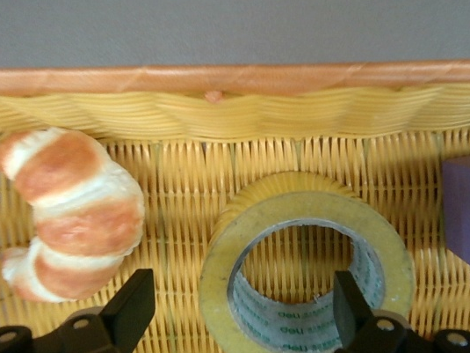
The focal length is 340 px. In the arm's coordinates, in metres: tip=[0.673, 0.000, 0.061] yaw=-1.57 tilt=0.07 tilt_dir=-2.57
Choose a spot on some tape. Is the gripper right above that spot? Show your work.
Tape: pixel (268, 334)
Where the gripper would land: (245, 246)
Error right in the image ≈ 0.013 m
Error up in the image ≈ -0.040 m
Image right, in the arm's axes = (cos(yaw), sin(yaw)) = (cos(-1.57), sin(-1.57)) = (0.001, -1.000)
Image up, in the arm's axes = (-sin(yaw), cos(yaw)) = (1.000, 0.001)
Move = error right * image right + error up * image up = 0.013 * (0.001, -1.000) + (-0.040) * (1.000, 0.001) = (-0.040, -0.013) m
Goal = tip + move = (0.673, 0.000) + (-0.040, -0.013) = (0.633, -0.013) m
Distance to move = sqrt((-0.040)^2 + (-0.013)^2) = 0.042 m
Lined up (within 0.02 m)? 0.042 >= 0.02, so no
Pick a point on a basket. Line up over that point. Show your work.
Basket: pixel (373, 126)
Where the gripper would land: (245, 246)
Error right in the image ≈ 0.078 m
Error up in the image ≈ 0.077 m
Image right, in the arm's axes = (cos(yaw), sin(yaw)) = (cos(-1.57), sin(-1.57)) = (0.001, -1.000)
Image up, in the arm's axes = (-sin(yaw), cos(yaw)) = (1.000, 0.001)
Move = error right * image right + error up * image up = 0.078 * (0.001, -1.000) + 0.077 * (1.000, 0.001) = (0.077, -0.078) m
Goal = tip + move = (0.673, 0.000) + (0.077, -0.078) = (0.750, -0.078) m
Distance to move = sqrt(0.077^2 + (-0.078)^2) = 0.110 m
Lined up to begin with (within 0.02 m)? 0.110 >= 0.02, so no
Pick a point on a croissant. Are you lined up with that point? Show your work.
Croissant: pixel (84, 200)
Where the gripper would land: (245, 246)
Error right in the image ≈ -0.078 m
Error up in the image ≈ 0.045 m
Image right, in the arm's axes = (cos(yaw), sin(yaw)) = (cos(-1.57), sin(-1.57)) = (0.001, -1.000)
Image up, in the arm's axes = (-sin(yaw), cos(yaw)) = (1.000, 0.001)
Move = error right * image right + error up * image up = -0.078 * (0.001, -1.000) + 0.045 * (1.000, 0.001) = (0.045, 0.078) m
Goal = tip + move = (0.673, 0.000) + (0.045, 0.078) = (0.718, 0.078) m
Distance to move = sqrt(0.045^2 + 0.078^2) = 0.090 m
Lined up (within 0.02 m)? 0.090 >= 0.02, so no
